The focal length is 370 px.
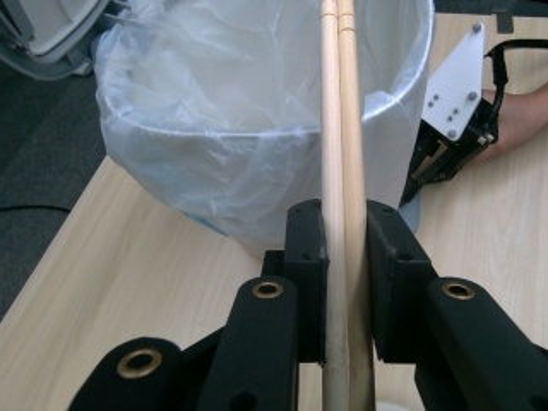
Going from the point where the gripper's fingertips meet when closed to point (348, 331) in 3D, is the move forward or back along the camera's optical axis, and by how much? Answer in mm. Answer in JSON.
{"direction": "back", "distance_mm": 25}

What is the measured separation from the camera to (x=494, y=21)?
51.7 cm

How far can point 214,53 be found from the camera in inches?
13.18

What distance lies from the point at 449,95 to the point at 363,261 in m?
0.26

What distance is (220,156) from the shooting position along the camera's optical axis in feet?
0.68

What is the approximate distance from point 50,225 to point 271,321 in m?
1.60

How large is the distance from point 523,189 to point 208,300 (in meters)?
0.37

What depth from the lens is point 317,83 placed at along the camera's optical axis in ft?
1.22

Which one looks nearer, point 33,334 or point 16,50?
point 16,50

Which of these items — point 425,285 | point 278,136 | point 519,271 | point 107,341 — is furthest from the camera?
point 107,341

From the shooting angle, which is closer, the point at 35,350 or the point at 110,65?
the point at 110,65

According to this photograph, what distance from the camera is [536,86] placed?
17.65 inches

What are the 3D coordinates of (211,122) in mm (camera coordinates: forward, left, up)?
(343, 56, 76)

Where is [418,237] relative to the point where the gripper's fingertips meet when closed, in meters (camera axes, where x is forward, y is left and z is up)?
(0.283, -0.139, -0.028)

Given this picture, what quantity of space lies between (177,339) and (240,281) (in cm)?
8.9

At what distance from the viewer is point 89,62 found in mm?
269

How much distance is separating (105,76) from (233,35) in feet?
0.44

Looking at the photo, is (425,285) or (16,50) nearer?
(425,285)

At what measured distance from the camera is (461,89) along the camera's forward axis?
11.27 inches

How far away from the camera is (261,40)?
0.34m

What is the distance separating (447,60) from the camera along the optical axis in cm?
29.4

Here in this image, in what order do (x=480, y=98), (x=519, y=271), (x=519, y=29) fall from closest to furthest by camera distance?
(x=480, y=98) < (x=519, y=271) < (x=519, y=29)

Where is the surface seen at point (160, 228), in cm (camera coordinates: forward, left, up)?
(48.0, 14.2, -2.9)

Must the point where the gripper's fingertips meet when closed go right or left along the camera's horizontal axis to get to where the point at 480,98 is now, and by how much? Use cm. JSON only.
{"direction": "right", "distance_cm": 14.3}

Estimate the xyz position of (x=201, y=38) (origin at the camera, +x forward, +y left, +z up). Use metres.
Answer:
(0.316, 0.060, 0.140)

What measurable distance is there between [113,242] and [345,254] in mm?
454

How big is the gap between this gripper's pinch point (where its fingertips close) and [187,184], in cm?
14.1
